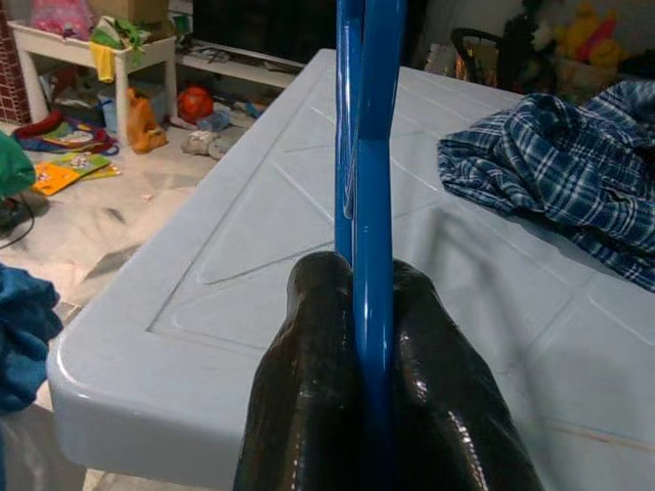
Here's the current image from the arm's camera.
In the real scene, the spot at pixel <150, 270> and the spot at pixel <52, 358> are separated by 2 inches, point to point.
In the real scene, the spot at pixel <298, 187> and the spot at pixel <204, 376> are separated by 7 inches, point to point.
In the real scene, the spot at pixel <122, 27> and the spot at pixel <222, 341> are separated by 75 inches, point to point.
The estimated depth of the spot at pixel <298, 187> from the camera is 12 inches.
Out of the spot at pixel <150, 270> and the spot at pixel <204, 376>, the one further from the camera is the spot at pixel <150, 270>.
